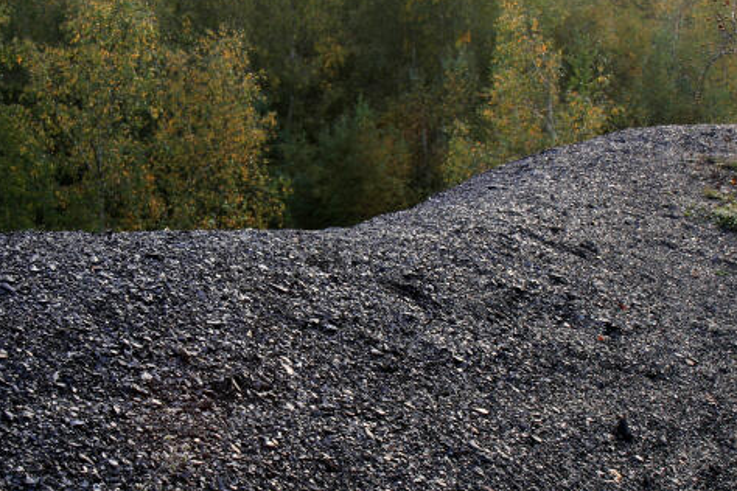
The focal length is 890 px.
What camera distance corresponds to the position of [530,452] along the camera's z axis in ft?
23.5

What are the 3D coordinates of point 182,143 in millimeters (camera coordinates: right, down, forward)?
(-4722, -2593, 22423)

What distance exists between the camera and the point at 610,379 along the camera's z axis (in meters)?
8.44

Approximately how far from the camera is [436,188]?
3267cm

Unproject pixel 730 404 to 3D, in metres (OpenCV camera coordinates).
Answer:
(3.31, 1.46, 8.44)

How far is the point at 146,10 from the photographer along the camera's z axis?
25.3 metres

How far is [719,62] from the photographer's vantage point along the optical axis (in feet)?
109

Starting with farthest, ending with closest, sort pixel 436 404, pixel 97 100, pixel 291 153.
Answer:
pixel 291 153 > pixel 97 100 > pixel 436 404

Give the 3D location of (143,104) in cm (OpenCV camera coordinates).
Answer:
(-554, -348, 2171)

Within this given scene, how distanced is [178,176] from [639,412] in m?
16.6

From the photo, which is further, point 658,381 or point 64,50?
point 64,50

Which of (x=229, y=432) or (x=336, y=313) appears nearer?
(x=229, y=432)

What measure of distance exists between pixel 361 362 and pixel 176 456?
6.91 ft

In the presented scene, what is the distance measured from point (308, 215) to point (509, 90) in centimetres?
934

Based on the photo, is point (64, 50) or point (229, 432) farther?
point (64, 50)

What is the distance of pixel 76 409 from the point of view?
616 cm

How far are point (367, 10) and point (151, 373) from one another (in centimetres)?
2924

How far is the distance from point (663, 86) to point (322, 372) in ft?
97.9

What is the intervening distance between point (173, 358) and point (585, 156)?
1000 centimetres

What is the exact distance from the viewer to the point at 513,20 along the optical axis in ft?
79.5

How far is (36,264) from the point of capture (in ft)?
25.5

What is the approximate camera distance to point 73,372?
256 inches

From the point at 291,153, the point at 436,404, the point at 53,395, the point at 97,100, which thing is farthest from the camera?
the point at 291,153
